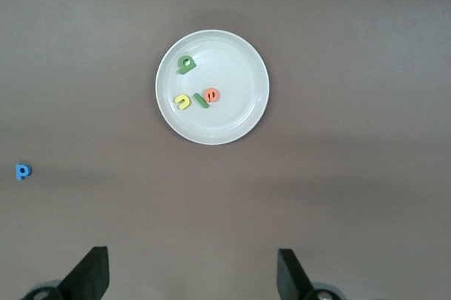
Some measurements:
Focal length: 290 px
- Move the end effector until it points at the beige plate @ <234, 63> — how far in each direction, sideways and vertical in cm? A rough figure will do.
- You point straight at the beige plate @ <234, 63> after moving 5 cm to the right and 17 cm up.
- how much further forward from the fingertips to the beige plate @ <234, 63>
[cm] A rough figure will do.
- Moving straight along its axis, the tool tip reaches the level of the beige plate @ <234, 63> after 37 cm.
